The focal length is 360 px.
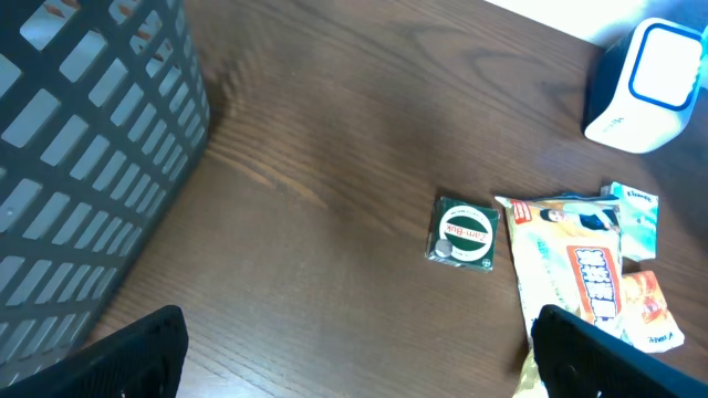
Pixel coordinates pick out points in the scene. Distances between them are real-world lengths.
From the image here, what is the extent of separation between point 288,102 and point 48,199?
0.266m

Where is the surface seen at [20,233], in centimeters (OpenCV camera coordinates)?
(-16.1, 1.6, 17.0)

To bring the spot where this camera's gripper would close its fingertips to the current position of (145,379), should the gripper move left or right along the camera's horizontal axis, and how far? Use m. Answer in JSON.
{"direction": "left", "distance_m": 0.049}

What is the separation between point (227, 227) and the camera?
0.359m

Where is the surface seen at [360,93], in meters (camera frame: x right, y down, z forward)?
(0.003, -0.125, 0.421)

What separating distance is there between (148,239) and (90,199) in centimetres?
14.6

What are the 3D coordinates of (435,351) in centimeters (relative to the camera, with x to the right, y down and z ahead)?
(7.6, 14.7, 34.7)

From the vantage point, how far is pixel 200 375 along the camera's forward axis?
0.319 meters

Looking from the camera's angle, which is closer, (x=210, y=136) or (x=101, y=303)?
(x=101, y=303)

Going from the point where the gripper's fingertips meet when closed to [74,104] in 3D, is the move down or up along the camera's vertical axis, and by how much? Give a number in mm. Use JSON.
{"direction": "up", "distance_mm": 79}

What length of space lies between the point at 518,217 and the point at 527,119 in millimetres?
147

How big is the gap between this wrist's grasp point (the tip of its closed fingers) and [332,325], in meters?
0.264

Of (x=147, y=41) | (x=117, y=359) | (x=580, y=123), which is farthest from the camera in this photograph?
(x=580, y=123)

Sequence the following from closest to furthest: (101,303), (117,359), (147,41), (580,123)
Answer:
(117,359)
(147,41)
(101,303)
(580,123)

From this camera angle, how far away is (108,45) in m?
0.174

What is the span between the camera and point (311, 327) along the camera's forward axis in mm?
341

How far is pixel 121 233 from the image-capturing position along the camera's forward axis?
26.8cm

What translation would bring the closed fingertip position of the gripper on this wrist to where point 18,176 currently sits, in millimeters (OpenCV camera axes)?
(-146, -44, 59)

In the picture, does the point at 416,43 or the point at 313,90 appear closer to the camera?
the point at 313,90

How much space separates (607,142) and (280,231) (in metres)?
0.402

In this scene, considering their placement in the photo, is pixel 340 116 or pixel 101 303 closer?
pixel 101 303

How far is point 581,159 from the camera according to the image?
1.406 ft

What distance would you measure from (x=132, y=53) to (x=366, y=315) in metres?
0.281

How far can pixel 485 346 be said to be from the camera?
0.354 meters

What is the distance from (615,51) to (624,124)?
9.4 cm

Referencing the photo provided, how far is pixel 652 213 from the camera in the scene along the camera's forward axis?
0.381 meters

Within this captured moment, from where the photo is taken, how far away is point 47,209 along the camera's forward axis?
7.09 inches
